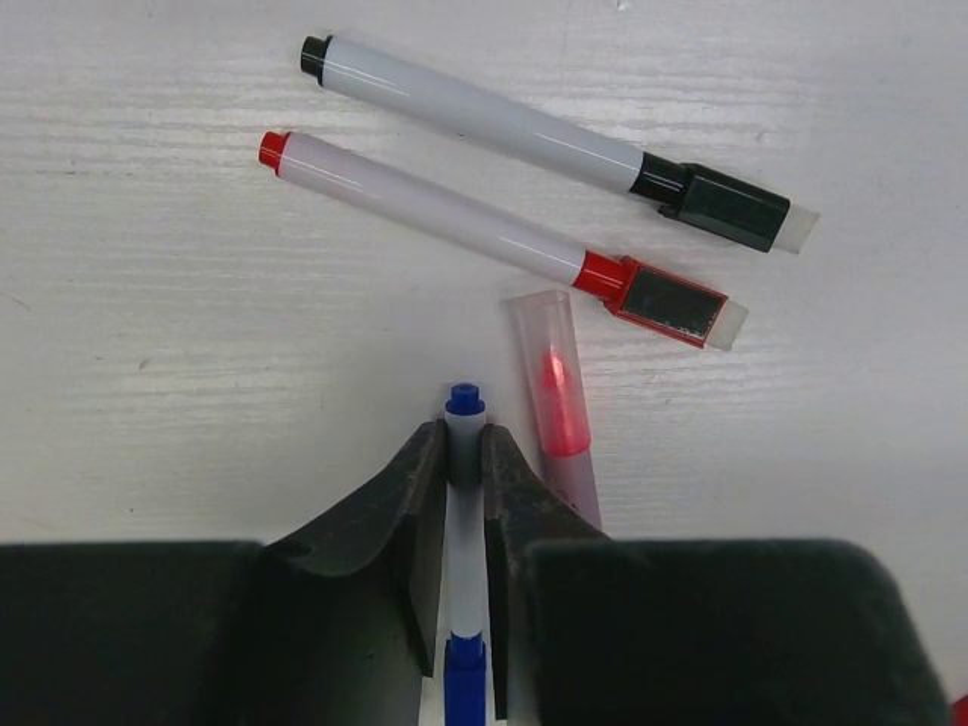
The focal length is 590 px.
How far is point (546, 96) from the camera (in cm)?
12.4
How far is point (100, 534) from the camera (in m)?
0.155
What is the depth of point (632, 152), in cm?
12.2
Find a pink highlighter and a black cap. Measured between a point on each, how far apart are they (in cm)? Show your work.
Pink highlighter: at (542, 316), depth ~ 14.0 cm
Black cap: at (313, 49), depth ~ 11.3 cm
Difference across the image ~ 6.8 cm
Depth difference = 14.0 - 11.3 = 2.7 cm
Distance = sqrt(difference across the image**2 + depth difference**2) = sqrt(6.8**2 + 2.7**2) = 7.3 cm
